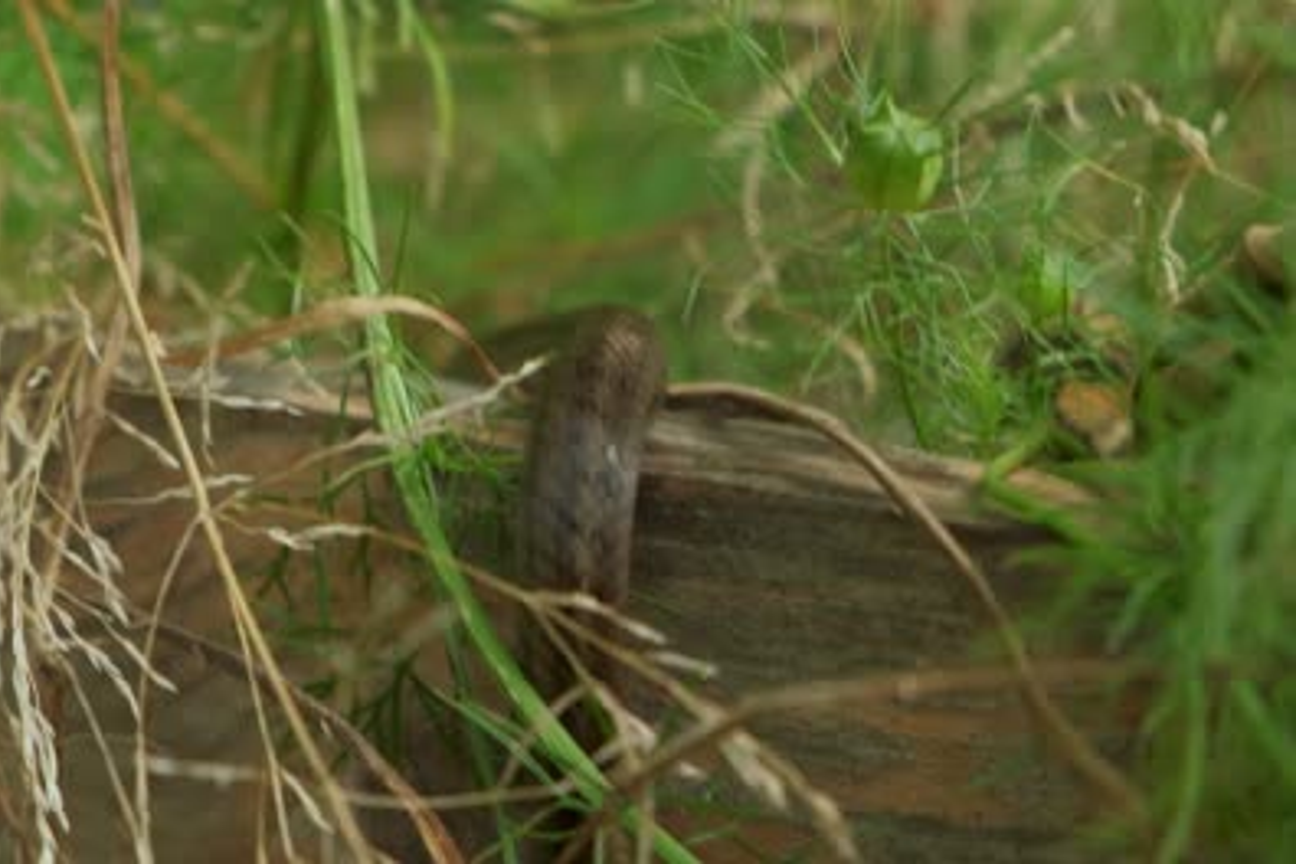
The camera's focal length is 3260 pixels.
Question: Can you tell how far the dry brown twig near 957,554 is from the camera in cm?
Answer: 50.5 cm.

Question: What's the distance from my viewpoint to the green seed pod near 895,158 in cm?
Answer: Roughly 53.4 cm.

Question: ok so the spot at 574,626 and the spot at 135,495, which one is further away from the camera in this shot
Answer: That's the spot at 135,495.

